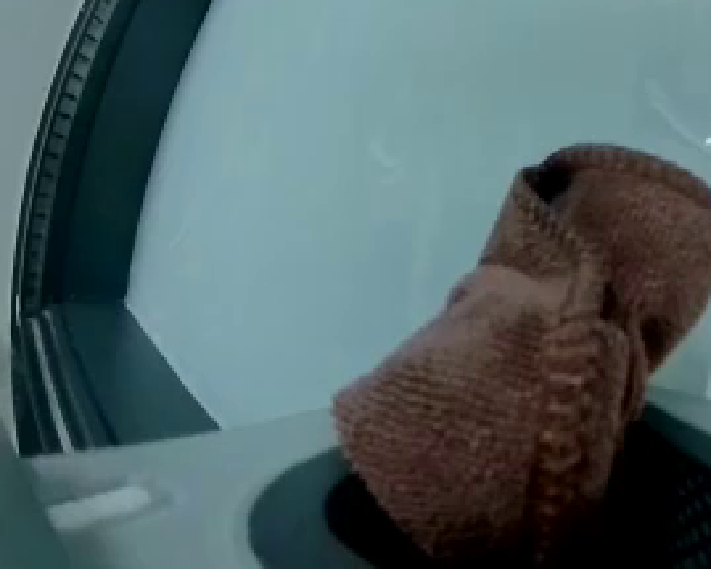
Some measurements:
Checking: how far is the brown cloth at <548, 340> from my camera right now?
Approx. 60 mm
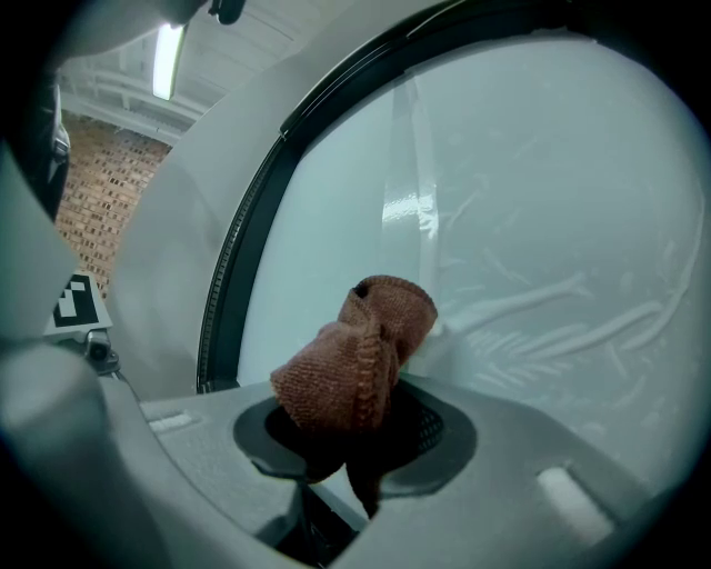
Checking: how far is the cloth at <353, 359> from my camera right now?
Approx. 62 mm
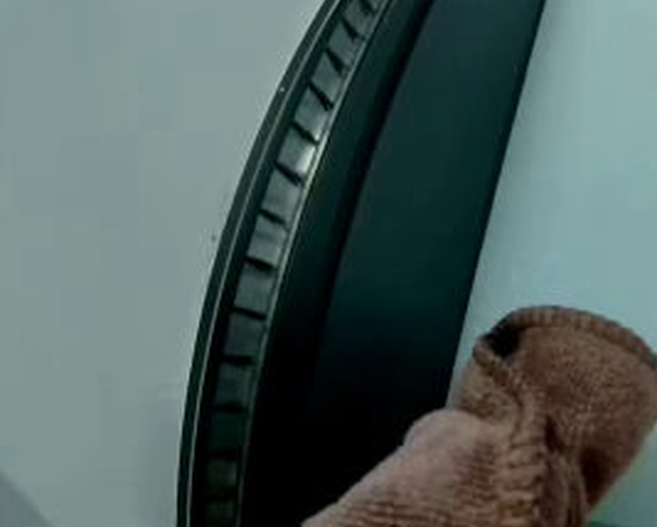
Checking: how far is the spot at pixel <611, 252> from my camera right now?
Approx. 89 mm
